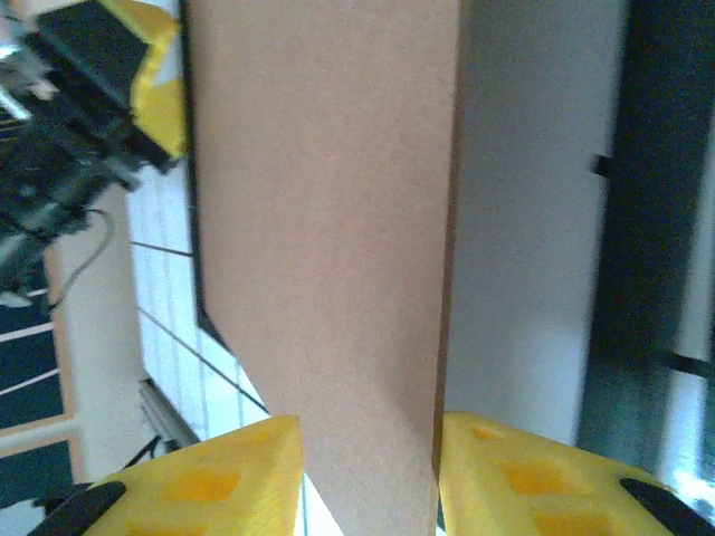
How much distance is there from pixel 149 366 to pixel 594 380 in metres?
0.67

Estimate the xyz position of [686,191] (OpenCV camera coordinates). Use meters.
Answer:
(0.074, -0.018, 0.098)

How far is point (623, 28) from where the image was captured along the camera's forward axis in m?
0.10

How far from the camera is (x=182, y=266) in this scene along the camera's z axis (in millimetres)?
441

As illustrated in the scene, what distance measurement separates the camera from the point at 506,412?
0.470ft

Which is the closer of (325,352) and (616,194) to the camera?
(616,194)

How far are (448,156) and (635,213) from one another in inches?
2.33

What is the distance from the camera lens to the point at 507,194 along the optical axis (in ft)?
0.44

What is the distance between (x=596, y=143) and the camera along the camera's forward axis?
11.2 cm

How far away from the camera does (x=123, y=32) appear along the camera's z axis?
23.6cm

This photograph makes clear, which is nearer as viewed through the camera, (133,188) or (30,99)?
(30,99)

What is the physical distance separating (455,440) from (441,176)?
1.84 inches

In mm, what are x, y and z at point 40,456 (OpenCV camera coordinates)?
(-487, 283, 673)

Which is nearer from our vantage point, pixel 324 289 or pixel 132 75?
pixel 324 289

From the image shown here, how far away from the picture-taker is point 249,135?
19.2 centimetres

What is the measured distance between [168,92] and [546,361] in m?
0.33

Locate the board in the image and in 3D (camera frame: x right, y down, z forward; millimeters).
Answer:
(325, 223), at (-9, -14, 126)

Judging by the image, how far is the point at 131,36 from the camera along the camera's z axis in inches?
9.34
